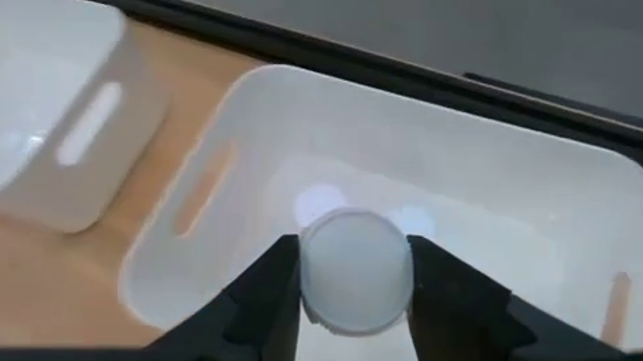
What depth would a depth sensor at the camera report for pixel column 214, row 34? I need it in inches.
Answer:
13.5 inches
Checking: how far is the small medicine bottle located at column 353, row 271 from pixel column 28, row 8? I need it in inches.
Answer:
14.1 inches
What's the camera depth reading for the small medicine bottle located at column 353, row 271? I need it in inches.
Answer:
3.7 inches
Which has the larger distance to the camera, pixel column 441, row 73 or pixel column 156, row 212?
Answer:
Pixel column 441, row 73
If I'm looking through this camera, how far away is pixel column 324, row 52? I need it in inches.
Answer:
12.3 inches
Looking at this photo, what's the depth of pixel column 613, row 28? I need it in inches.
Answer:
50.4 inches
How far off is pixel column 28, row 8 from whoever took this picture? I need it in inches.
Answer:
12.9 inches
